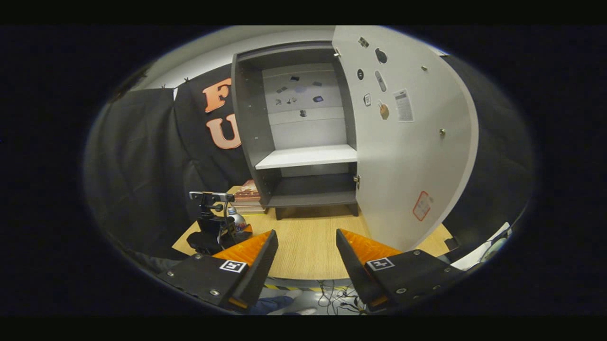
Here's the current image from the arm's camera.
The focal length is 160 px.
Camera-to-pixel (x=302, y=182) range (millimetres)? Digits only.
901
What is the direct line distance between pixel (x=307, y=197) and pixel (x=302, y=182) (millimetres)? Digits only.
191
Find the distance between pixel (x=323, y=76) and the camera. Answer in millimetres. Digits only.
695
